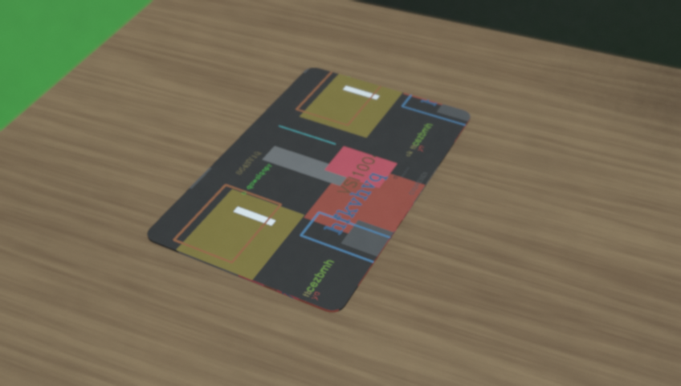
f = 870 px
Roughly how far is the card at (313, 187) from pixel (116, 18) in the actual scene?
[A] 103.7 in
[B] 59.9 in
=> [B]
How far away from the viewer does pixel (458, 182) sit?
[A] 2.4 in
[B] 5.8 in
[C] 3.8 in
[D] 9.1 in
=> [D]
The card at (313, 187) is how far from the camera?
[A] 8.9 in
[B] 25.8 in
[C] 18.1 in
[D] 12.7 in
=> [A]
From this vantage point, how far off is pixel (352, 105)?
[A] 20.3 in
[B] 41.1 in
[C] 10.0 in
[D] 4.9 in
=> [C]
